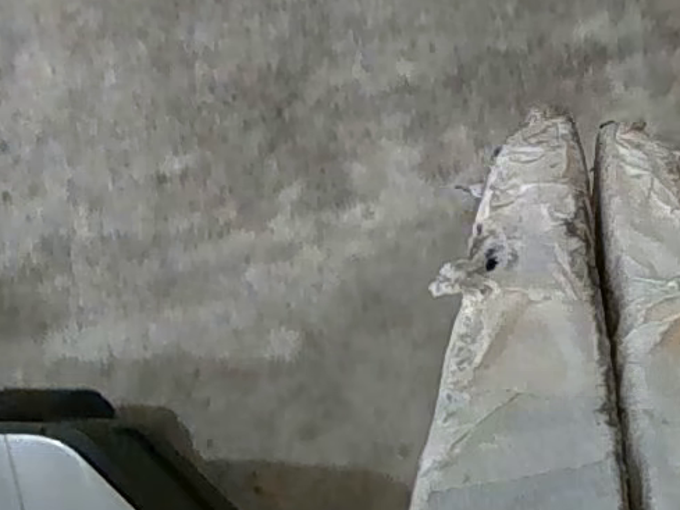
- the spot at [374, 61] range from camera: 0.67 metres
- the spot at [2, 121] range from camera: 0.74 metres
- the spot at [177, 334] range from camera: 0.69 metres
